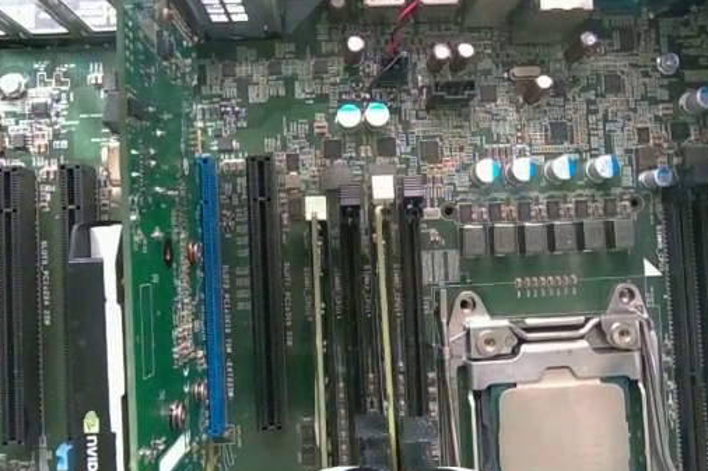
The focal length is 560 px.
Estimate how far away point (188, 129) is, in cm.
16.4
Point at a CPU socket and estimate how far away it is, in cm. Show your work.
Location: (565, 424)
Opposite edges: (448, 412), (663, 403)
Apparent span = √((663 − 448)² + (412 − 403)²) = 215 px
True span ≈ 7.5 cm
Distance from the camera = focal length × true span / apparent span = 560 × 7.5 / 215 = 19.5 cm
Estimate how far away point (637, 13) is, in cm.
19.8
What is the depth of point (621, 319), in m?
0.188
